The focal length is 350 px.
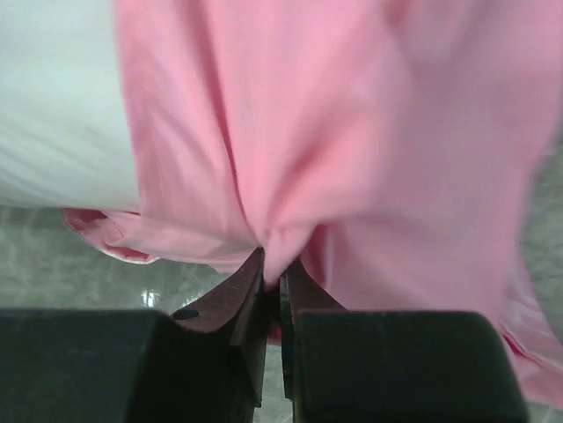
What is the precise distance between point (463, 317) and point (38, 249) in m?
0.401

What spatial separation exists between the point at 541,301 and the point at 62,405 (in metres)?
0.313

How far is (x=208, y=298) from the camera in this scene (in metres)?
0.088

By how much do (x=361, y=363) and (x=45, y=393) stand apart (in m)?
0.027

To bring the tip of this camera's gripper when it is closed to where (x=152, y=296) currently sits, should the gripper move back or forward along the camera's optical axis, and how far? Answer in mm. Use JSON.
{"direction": "forward", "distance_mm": 161}

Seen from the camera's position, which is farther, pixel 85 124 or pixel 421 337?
pixel 85 124

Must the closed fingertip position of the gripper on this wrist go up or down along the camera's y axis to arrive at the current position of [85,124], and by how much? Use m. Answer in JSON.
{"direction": "up", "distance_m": 0.058}

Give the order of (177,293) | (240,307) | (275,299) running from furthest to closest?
(177,293)
(275,299)
(240,307)

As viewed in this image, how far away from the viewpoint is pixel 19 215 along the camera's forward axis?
342 millimetres

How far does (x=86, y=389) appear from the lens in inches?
1.16

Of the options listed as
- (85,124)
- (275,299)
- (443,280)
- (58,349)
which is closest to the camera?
(58,349)

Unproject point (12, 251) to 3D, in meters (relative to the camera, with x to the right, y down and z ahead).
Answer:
(-0.275, 0.042, 0.341)

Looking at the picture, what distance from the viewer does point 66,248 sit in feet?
1.082

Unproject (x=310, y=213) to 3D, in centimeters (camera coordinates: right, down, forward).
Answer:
(0.9, 0.2, 14.0)

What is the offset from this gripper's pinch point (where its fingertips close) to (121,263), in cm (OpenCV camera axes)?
(-14.9, 3.1, 16.9)

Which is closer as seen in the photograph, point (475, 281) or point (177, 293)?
point (475, 281)

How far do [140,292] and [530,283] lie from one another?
12.69 inches

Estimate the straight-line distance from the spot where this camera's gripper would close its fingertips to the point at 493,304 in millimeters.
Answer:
186

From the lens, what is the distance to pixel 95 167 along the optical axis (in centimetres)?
17.1

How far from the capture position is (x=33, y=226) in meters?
0.338

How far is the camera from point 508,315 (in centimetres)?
25.2

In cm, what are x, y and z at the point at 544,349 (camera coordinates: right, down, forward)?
(18.5, 10.1, 24.8)

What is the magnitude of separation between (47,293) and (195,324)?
34.6 centimetres

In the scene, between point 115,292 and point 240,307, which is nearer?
point 240,307

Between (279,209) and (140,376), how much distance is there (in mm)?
110

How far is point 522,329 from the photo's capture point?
0.822ft

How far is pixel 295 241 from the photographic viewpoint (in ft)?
0.435
